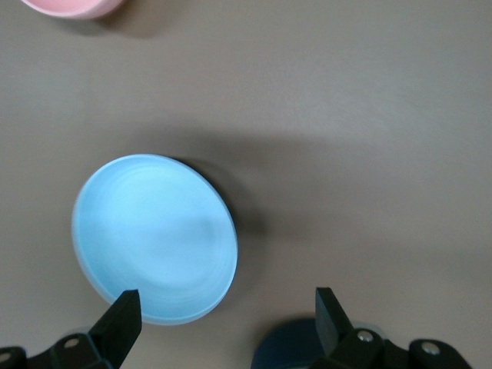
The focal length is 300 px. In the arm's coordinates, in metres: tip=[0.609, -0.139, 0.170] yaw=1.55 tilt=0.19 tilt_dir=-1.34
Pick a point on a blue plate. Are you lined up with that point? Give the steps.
Blue plate: at (152, 227)
Where the gripper would land: (266, 213)
Offset right in the image ~ -0.139 m
Offset up in the image ~ -0.021 m
Image right, in the arm's axes = (cos(yaw), sin(yaw)) = (cos(1.55), sin(1.55)) = (0.021, 1.000)
Image up, in the arm's axes = (-sin(yaw), cos(yaw)) = (-1.000, 0.021)
Move = offset right * image right + offset up * image up = -0.139 * (0.021, 1.000) + (-0.021) * (-1.000, 0.021) = (0.018, -0.139) m
Goal = tip + move = (0.609, -0.139) + (0.018, -0.139) = (0.627, -0.278) m
Distance to move = sqrt(0.018**2 + (-0.139)**2) = 0.140 m
Lined up (within 0.02 m)? 0.140 >= 0.02, so no
